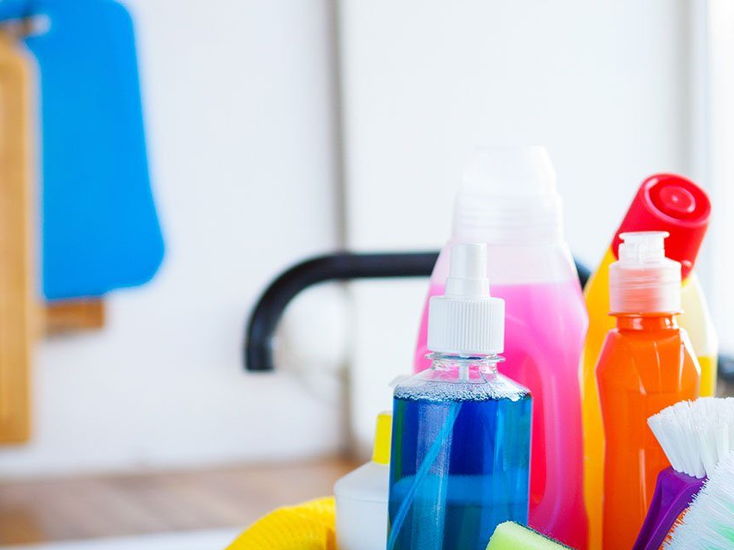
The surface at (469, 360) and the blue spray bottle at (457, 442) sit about 4 cm from each other.
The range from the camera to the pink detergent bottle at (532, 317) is 108 cm.
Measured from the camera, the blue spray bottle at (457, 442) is 97 cm away.
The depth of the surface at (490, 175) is 109 cm.
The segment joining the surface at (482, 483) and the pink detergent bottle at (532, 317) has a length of 13 cm.
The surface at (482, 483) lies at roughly 98 cm from the camera.
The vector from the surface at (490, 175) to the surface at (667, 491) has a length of 21 cm.
